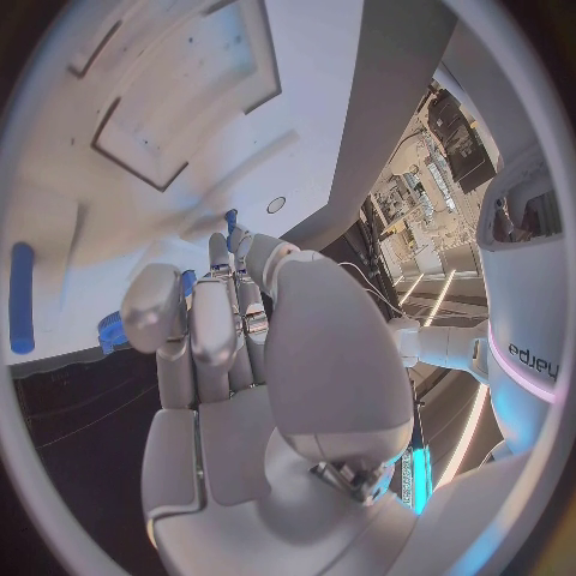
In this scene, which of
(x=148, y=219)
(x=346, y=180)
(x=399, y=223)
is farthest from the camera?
(x=399, y=223)

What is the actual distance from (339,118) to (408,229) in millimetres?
3922

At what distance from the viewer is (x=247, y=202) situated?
0.135 m

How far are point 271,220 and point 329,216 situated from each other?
197 mm

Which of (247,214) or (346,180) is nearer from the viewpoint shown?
(247,214)

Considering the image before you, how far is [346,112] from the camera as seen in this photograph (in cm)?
10.0

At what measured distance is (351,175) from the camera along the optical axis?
216 millimetres

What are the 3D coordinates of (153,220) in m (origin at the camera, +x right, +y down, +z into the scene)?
(-0.088, -0.037, 0.087)

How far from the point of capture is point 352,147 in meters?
0.150

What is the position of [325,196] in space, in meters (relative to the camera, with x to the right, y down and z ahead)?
(0.068, -0.113, 0.231)

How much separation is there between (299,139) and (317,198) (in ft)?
0.397

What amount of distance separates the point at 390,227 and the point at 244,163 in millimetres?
3534

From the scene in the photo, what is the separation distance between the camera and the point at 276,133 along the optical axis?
90 millimetres

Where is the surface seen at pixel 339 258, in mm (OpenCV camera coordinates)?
(255, -106, 697)

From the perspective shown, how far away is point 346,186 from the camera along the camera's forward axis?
0.242 meters

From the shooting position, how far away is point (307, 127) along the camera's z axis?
99mm

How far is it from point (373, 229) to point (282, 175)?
0.643 meters

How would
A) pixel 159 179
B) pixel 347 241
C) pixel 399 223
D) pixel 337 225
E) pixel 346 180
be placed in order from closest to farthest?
pixel 159 179, pixel 346 180, pixel 337 225, pixel 347 241, pixel 399 223

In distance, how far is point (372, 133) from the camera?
0.141 m

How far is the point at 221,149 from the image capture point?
7.8 centimetres

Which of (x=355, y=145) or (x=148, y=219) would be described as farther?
(x=355, y=145)

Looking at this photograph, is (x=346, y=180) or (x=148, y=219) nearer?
(x=148, y=219)

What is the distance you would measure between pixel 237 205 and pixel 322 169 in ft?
0.334
